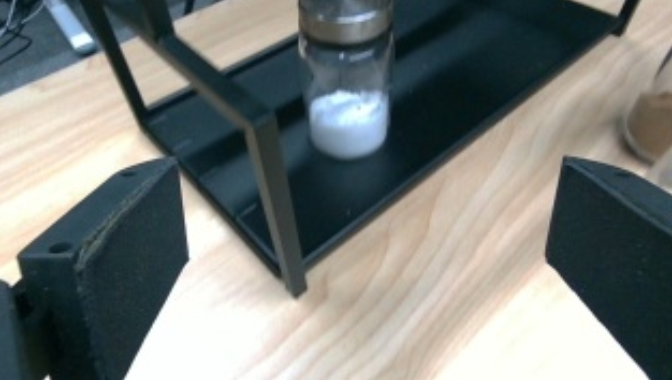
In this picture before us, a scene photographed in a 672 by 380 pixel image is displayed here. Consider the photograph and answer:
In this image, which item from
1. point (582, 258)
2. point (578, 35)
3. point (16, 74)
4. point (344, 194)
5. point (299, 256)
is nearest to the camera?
point (582, 258)

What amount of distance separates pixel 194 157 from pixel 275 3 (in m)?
0.262

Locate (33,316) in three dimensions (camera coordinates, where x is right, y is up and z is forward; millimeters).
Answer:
(-43, -18, 66)

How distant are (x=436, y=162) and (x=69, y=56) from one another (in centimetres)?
192.2

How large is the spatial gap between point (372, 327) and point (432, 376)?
0.038m

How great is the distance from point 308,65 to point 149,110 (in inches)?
5.64

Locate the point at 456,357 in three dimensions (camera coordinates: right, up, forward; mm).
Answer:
(60, -84, 235)

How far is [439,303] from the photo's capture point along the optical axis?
0.254m

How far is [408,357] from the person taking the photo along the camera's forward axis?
0.771 ft

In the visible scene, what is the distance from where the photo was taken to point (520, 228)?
0.942 ft

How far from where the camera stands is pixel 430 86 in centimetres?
35.9

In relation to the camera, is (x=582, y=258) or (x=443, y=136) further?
(x=443, y=136)

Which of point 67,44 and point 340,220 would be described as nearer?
point 340,220

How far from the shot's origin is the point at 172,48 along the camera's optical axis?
0.191 m

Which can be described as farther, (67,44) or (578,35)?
(67,44)

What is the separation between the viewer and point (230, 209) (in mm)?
284

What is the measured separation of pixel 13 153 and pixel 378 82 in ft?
0.915

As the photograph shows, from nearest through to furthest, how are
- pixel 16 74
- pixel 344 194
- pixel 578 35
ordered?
1. pixel 344 194
2. pixel 578 35
3. pixel 16 74

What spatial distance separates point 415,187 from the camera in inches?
12.22

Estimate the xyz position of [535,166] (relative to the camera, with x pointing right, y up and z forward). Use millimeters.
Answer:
(139, 17, 324)

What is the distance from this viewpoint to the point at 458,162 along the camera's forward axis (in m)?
0.328

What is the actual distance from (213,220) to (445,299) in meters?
0.149

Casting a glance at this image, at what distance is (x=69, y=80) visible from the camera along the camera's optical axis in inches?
16.06
